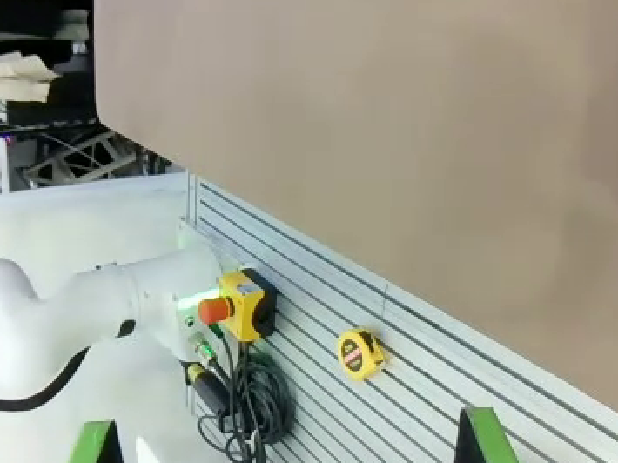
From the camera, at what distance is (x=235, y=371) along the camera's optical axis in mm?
971

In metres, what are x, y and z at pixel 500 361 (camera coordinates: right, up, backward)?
(0.184, -0.123, -0.579)

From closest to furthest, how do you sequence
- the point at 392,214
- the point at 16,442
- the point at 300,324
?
the point at 392,214 → the point at 300,324 → the point at 16,442

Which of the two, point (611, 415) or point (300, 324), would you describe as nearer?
point (611, 415)

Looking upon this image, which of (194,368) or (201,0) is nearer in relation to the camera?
(201,0)

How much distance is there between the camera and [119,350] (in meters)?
1.80

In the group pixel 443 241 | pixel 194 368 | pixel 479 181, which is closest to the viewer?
pixel 479 181

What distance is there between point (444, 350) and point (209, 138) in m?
0.35

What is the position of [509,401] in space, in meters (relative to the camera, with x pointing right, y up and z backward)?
(0.195, -0.163, -0.576)

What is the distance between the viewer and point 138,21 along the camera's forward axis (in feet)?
2.72

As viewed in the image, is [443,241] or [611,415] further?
[611,415]

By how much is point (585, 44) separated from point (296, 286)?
0.59 m

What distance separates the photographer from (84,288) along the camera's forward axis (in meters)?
0.91

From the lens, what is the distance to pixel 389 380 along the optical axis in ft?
2.38

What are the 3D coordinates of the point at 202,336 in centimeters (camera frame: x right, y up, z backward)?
(-17.0, -16.9, -99.6)

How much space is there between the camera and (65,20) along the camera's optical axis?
1.71 m

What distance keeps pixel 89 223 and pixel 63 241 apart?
10.8 centimetres

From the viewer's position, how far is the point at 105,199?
6.863 feet

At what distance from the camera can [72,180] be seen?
3628 mm

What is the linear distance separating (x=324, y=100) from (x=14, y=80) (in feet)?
5.05

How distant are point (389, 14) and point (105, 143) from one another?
132.35 inches

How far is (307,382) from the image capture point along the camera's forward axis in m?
0.87

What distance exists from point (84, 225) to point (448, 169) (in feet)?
5.90
